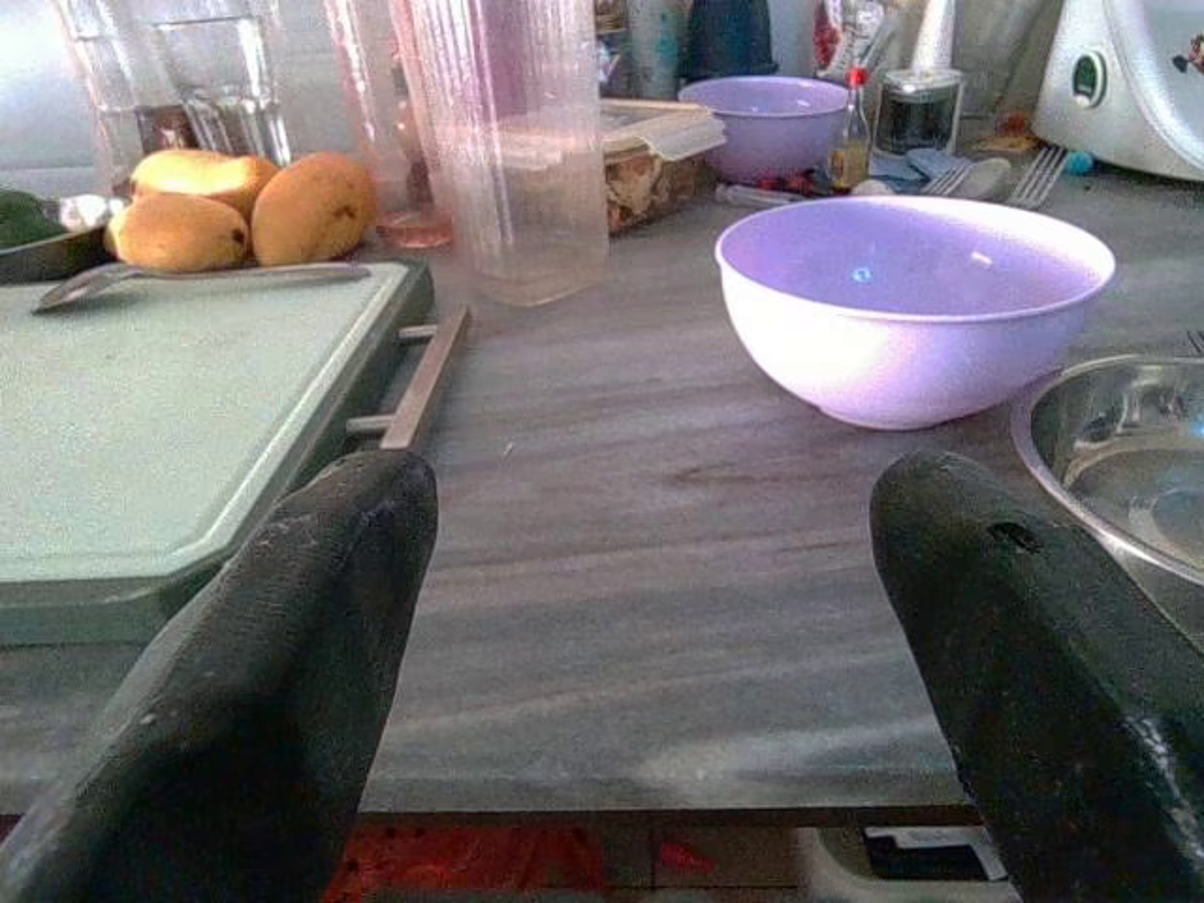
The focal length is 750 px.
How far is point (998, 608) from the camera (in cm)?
7.0
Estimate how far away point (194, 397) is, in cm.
30.3
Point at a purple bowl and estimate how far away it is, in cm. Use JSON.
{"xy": [911, 300], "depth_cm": 32.0}
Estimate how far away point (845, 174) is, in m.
0.543
